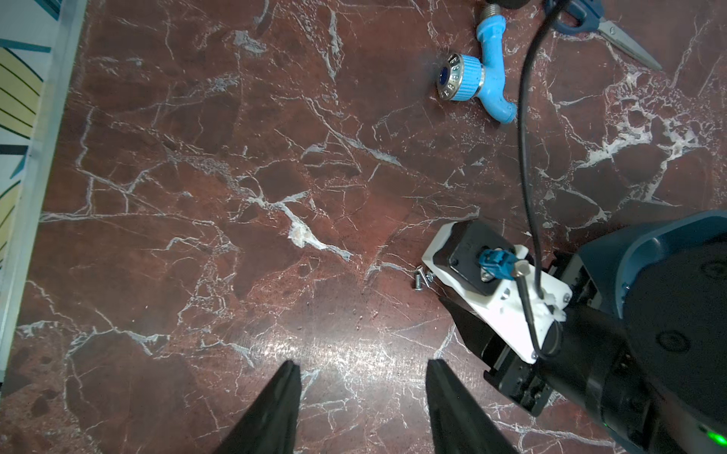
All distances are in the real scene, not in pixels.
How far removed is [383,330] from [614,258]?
0.228 meters

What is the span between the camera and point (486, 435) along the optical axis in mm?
61

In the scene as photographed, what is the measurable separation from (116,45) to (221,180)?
5.74 inches

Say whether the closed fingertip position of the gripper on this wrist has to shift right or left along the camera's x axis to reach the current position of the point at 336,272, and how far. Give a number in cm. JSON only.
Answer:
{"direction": "left", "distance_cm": 2.7}

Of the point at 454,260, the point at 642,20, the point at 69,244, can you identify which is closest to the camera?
the point at 454,260

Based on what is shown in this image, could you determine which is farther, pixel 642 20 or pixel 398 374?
pixel 642 20

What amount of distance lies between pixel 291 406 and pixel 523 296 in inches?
4.51

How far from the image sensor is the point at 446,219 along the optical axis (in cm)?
27.4

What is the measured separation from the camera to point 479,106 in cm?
28.0

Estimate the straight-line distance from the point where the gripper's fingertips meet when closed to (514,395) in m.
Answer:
0.141

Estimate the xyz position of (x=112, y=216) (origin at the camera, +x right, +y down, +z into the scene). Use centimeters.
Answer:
(-22.7, -0.9, 22.9)

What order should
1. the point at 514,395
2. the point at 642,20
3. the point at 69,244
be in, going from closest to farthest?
the point at 514,395, the point at 69,244, the point at 642,20

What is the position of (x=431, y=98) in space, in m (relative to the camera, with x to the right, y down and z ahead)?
(0.073, -0.129, 0.273)

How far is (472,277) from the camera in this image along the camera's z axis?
0.138 m

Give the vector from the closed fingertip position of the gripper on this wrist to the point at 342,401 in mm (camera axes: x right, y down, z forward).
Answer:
(-21, 114, 160)

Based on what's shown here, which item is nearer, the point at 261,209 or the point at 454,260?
the point at 454,260

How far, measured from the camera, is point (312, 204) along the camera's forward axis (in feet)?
0.834

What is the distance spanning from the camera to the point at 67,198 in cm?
22.5

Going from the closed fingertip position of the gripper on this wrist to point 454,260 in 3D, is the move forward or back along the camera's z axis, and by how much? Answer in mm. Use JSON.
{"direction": "forward", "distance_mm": 42}

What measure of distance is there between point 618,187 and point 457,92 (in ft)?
0.770

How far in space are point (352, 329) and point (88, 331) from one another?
23.6 cm

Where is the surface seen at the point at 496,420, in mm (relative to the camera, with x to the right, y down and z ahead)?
(146, 198, 278)

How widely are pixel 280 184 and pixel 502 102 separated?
239mm

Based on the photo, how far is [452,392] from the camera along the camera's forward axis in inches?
2.94

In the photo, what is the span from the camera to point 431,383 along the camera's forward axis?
89 mm

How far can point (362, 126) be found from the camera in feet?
0.860
